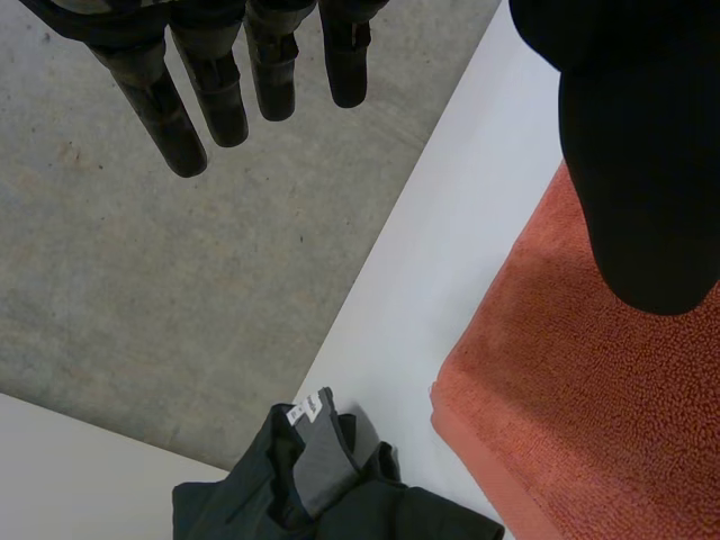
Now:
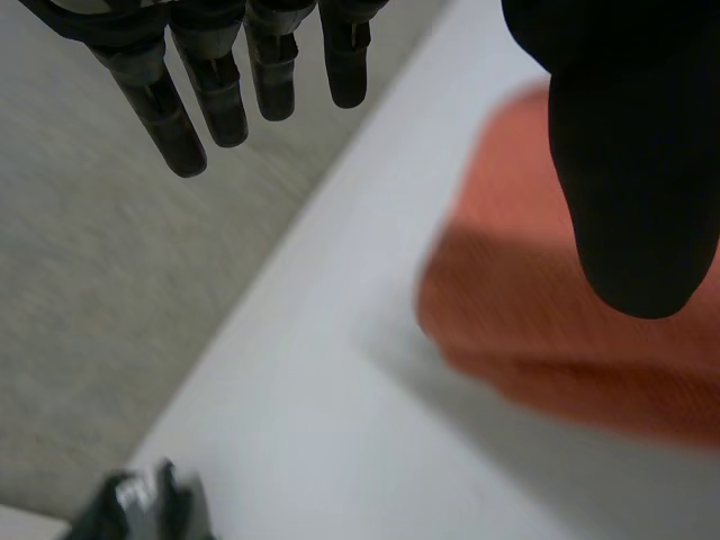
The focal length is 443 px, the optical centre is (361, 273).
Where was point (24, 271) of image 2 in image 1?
[178, 242]
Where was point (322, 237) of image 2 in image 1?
[447, 166]
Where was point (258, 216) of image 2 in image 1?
[376, 167]
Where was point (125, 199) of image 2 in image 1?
[253, 166]
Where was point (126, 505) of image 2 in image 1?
[294, 420]
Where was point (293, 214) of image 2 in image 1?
[410, 161]
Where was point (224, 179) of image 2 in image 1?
[339, 134]
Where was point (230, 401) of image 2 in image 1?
[376, 335]
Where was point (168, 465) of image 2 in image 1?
[327, 388]
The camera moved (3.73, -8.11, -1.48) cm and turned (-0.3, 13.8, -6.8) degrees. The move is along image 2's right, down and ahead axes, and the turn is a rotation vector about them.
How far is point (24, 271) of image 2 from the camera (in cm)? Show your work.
Match in image 1: (178, 242)
Lens distortion: small
With the camera's turn undone = (178, 242) rotated by (0.3, -13.8, 6.8) degrees = (43, 203)
Shift in y = 203 - 271 = -68 px
Pixels from centre = 203 - 273 = -70 px
Depth = (focal length × move down - pixels from centre × move ahead) / shift = (443 × (-8.11) - (-70) × (-1.48)) / (-68) = (-3592.73 - 103.6) / (-68) = -3696.33 / (-68) = 54.4 cm
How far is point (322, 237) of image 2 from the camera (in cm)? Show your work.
Match in image 1: (447, 166)
Lens distortion: small
With the camera's turn undone = (447, 166) rotated by (0.3, -13.8, 6.8) degrees = (351, 170)
Shift in y = 170 - 237 = -67 px
Pixels from centre = 170 - 273 = -103 px
Depth = (focal length × move down - pixels from centre × move ahead) / shift = (443 × (-8.11) - (-103) × (-1.48)) / (-67) = (-3592.73 - 152.44) / (-67) = -3745.17 / (-67) = 55.9 cm
